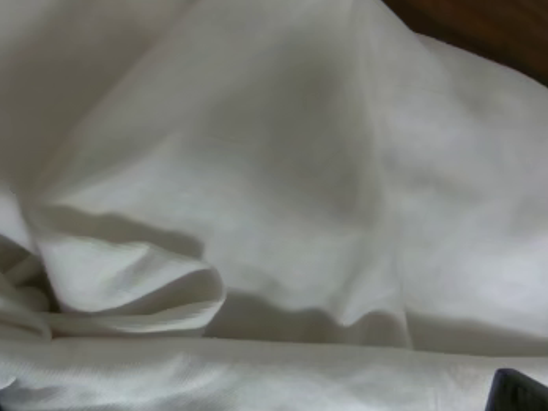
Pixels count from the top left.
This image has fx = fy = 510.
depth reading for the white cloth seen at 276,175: 12 centimetres.
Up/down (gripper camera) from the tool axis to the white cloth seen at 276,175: Up.
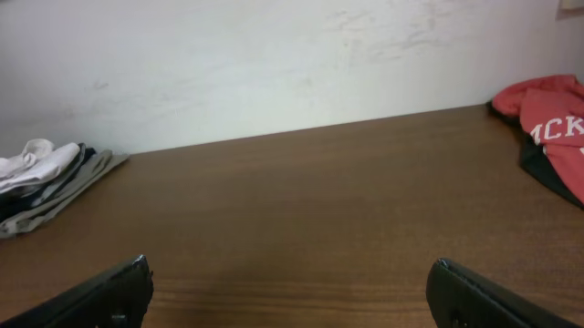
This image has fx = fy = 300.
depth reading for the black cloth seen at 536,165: 37 centimetres.
